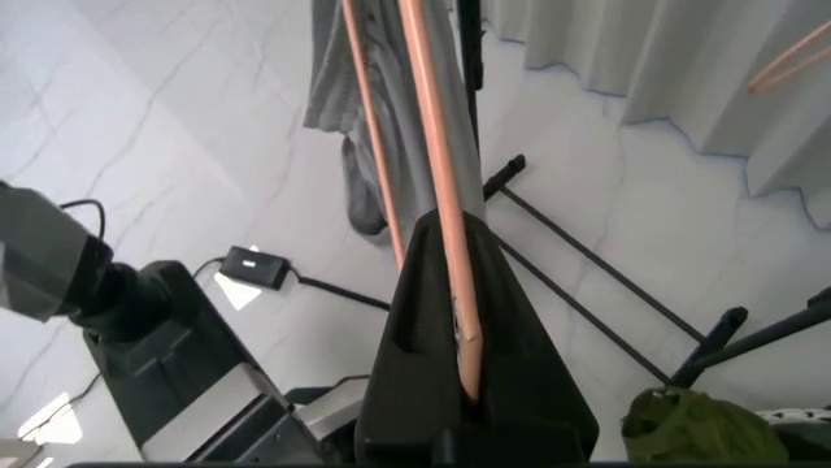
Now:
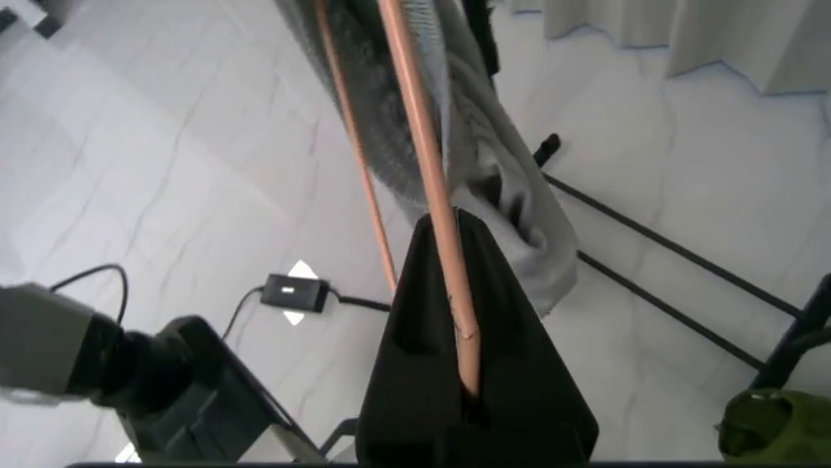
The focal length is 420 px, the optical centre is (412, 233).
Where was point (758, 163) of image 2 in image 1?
[689, 208]
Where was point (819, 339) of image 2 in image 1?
[717, 359]
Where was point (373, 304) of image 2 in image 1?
[331, 288]
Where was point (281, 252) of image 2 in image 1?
[243, 229]
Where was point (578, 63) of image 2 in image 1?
[550, 95]
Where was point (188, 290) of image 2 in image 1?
[143, 252]
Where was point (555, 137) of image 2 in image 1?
[521, 158]
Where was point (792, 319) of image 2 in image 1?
[697, 343]
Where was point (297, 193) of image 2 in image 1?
[270, 172]
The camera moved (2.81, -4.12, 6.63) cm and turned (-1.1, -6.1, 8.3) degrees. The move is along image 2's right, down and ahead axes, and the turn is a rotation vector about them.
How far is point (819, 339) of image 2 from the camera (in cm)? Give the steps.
In image 1: (717, 359)
Lens distortion: too large to triangulate
Estimated depth: about 74.2 cm
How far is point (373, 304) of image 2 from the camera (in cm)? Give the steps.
In image 1: (331, 288)
Lens distortion: small
Corrected for the turn = (331, 288) rotated by (1.1, 6.1, -8.3) degrees = (385, 287)
Parallax in y = 287 - 304 = -17 px
Pixels from centre = 287 - 233 = 54 px
Depth = (focal length * move down - pixels from centre * move ahead) / parallax = (420 * (-4.12) - 54 * 6.63) / (-17) = (-1730.4 - 358.02) / (-17) = -2088.42 / (-17) = 122.8 cm
